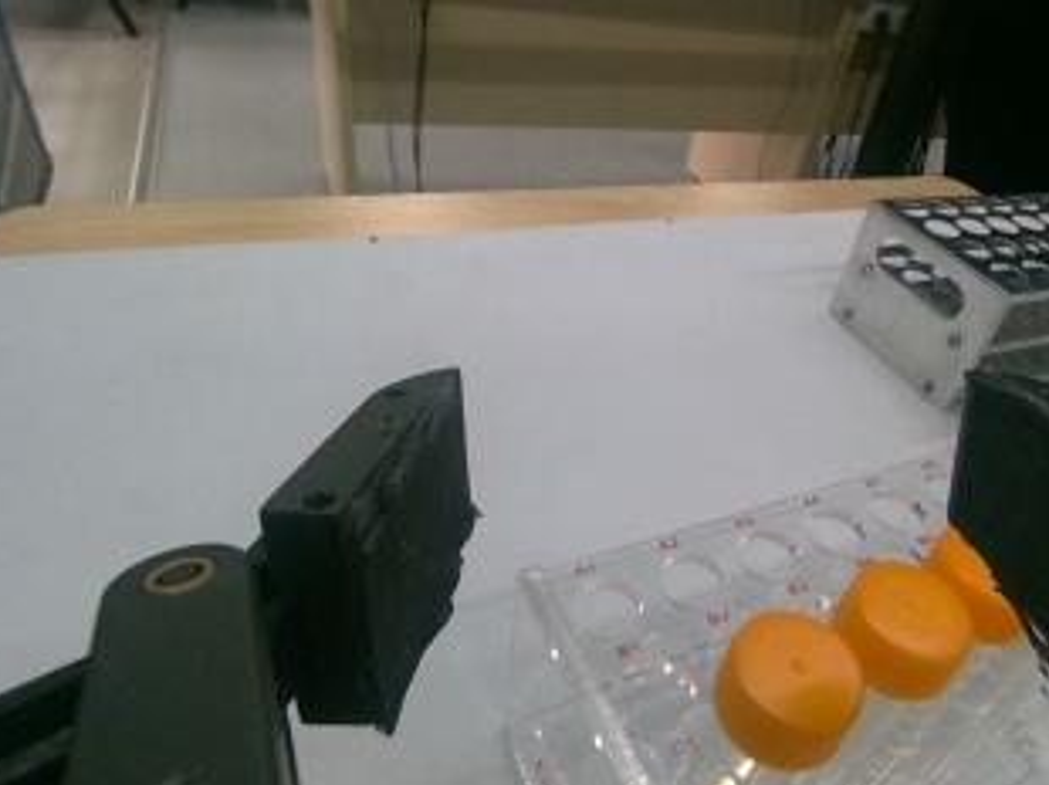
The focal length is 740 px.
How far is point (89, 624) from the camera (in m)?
0.221
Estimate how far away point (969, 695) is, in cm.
16.2
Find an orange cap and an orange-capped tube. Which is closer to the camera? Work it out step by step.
Orange cap: pixel (786, 675), depth ≈ 10.7 cm
Orange-capped tube: pixel (952, 563), depth ≈ 13.1 cm
Comparison: 10.7 < 13.1
Closer to the camera: orange cap
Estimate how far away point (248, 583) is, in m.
0.062
